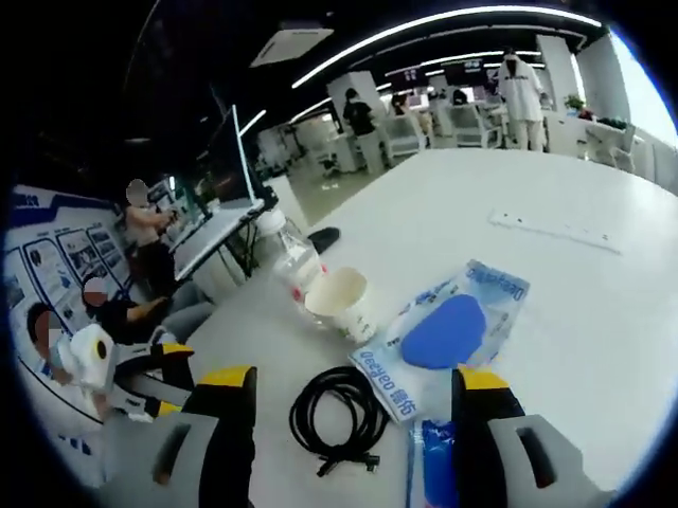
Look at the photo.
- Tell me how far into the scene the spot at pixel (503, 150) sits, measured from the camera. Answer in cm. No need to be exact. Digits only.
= 66
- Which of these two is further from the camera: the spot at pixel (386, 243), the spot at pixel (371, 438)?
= spot at pixel (386, 243)
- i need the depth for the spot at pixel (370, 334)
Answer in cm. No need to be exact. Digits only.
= 26
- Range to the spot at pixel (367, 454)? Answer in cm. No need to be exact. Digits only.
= 15
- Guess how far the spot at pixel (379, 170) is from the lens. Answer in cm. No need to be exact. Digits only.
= 338
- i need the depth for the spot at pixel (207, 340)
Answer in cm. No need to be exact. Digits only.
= 39
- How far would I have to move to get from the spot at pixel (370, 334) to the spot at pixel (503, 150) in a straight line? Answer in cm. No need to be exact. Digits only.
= 90
